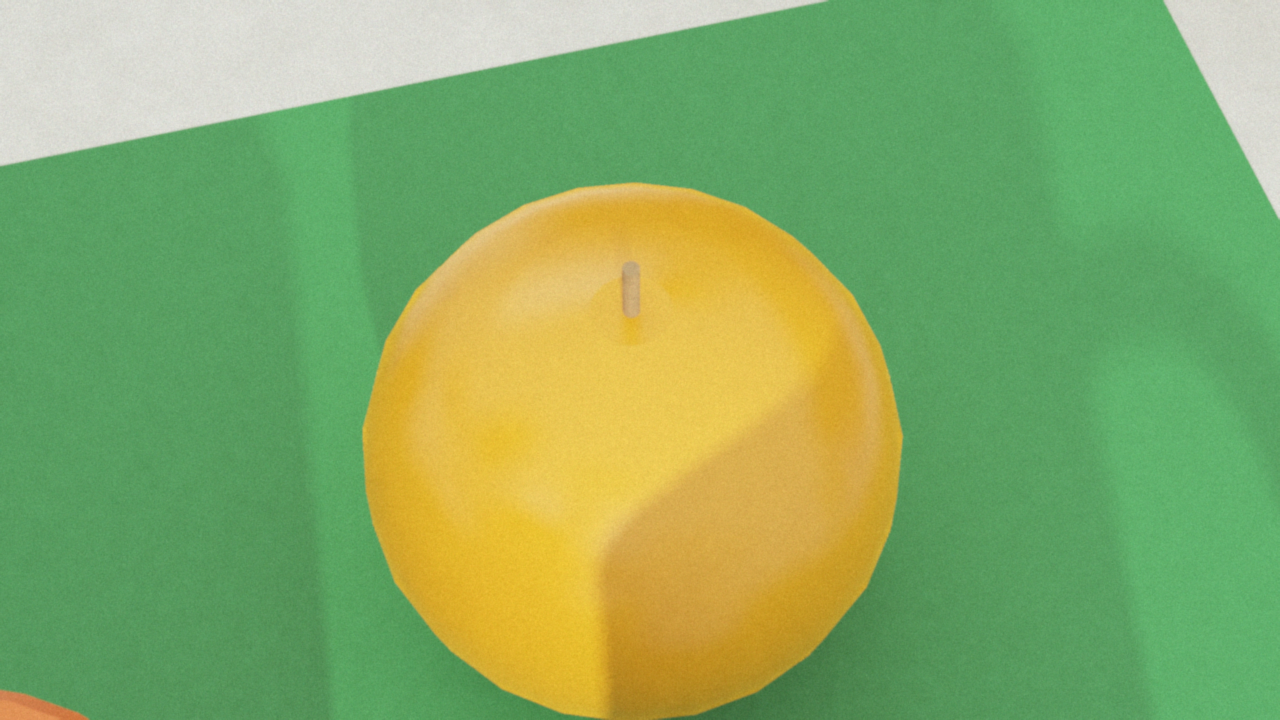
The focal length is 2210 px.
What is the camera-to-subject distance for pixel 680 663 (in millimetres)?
316

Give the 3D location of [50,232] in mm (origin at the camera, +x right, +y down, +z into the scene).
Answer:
(-111, -24, 415)

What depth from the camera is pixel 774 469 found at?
30.8 centimetres

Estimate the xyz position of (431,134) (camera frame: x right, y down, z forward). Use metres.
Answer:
(-0.040, -0.044, 0.428)

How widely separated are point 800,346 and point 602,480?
36mm

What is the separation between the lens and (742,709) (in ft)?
1.187

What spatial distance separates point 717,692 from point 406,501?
5.4cm

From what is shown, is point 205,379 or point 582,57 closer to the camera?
point 205,379

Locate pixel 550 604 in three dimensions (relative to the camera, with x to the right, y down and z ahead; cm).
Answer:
(-1.3, 3.4, 31.0)

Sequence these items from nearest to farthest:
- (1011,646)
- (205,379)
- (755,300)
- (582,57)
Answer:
(755,300)
(1011,646)
(205,379)
(582,57)

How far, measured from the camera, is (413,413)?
0.318 meters

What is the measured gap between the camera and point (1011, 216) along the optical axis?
0.417m

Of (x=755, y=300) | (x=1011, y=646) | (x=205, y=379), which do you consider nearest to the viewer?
(x=755, y=300)

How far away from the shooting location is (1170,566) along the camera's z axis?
14.81 inches

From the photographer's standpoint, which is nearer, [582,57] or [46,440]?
[46,440]

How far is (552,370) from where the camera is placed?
309 mm

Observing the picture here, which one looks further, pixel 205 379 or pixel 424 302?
pixel 205 379

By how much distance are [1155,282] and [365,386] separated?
14.7 cm

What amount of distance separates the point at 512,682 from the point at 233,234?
12.7cm

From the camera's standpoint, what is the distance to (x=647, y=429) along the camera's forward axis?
0.999ft

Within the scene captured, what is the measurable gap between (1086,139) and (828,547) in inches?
5.66

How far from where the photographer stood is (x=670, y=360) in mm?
308
